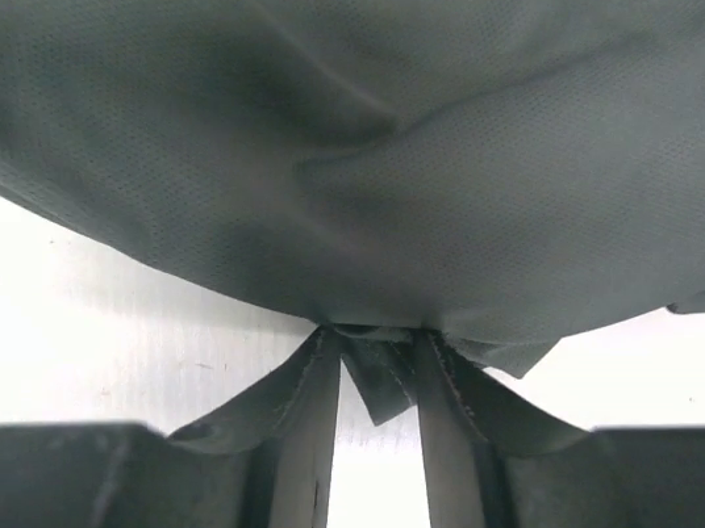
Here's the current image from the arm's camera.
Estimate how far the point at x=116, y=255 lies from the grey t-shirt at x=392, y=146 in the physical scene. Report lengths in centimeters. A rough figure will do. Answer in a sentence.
Measured point to point, the grey t-shirt at x=392, y=146 and the point at x=116, y=255 are 8 centimeters apart.
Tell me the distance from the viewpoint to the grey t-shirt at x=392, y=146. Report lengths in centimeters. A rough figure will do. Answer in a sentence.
The distance from the camera to the grey t-shirt at x=392, y=146 is 13 centimeters.
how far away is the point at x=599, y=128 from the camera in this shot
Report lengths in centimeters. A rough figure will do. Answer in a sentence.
The distance between the lens and the point at x=599, y=128 is 12 centimeters.
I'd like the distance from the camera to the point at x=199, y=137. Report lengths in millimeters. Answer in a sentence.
Along the camera's viewing axis, the point at x=199, y=137 is 122 millimeters out.
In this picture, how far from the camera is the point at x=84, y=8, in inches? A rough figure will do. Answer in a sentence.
The distance between the lens and the point at x=84, y=8 is 5 inches.
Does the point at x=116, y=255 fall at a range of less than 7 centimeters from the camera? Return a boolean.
false
